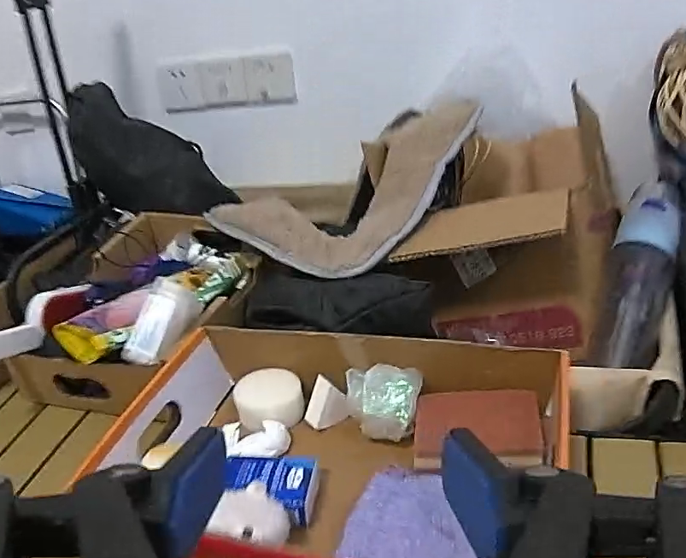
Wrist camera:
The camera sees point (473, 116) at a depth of 75.0 cm.
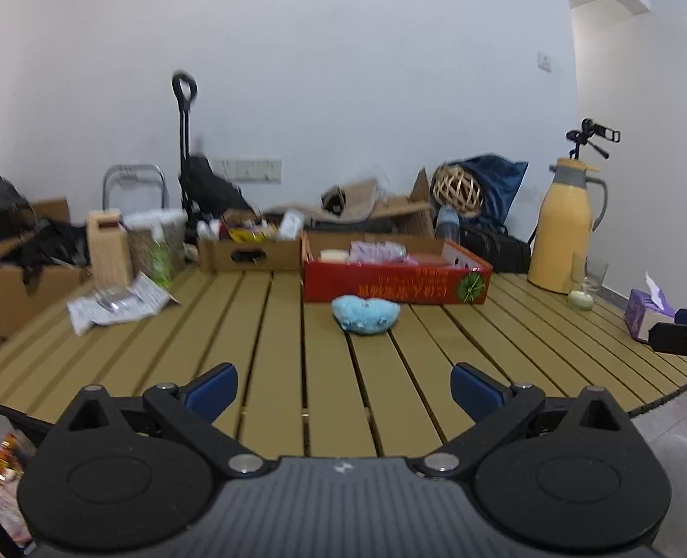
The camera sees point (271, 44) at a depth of 102.4 cm.
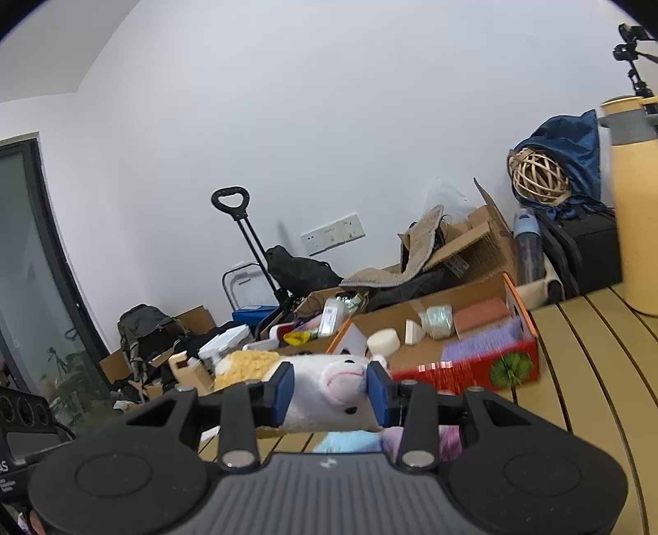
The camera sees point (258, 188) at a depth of 121.7 cm.
